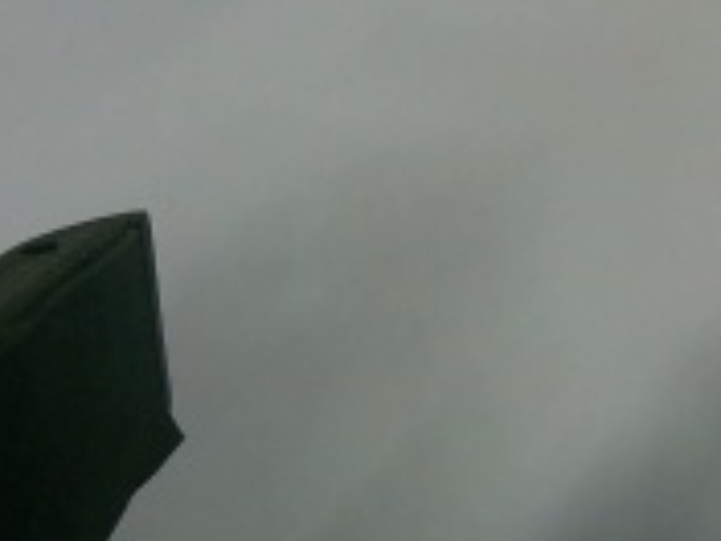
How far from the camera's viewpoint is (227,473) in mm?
141

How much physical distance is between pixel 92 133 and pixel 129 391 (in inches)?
3.72

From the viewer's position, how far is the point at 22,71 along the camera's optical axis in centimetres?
17.5

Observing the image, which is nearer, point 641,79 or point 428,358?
point 428,358

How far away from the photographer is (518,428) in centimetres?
14.3

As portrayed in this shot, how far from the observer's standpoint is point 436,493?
13.8 cm

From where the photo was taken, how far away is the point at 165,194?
163 mm

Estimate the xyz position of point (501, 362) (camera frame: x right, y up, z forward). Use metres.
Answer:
(0.024, -0.015, 0.148)

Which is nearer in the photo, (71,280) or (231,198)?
(71,280)

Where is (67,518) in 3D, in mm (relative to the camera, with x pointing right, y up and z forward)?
(-23, -20, 78)

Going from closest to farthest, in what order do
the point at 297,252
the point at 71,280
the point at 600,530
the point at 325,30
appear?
1. the point at 71,280
2. the point at 600,530
3. the point at 297,252
4. the point at 325,30

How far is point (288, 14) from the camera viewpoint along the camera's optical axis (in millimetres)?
182

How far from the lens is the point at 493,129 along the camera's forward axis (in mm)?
169

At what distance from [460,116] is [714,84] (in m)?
0.055

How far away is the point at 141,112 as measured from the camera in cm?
17.1

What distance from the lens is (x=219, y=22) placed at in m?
0.181

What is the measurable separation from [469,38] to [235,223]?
6.1cm

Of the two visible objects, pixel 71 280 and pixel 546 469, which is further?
pixel 546 469

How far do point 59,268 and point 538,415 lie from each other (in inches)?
3.41

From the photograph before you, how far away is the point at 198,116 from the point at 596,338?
0.272 ft

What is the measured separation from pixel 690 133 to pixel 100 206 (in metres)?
0.110

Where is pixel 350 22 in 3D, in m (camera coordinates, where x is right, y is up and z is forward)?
(-0.002, 0.050, 0.181)

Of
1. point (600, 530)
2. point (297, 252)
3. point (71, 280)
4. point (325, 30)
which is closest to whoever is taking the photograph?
point (71, 280)
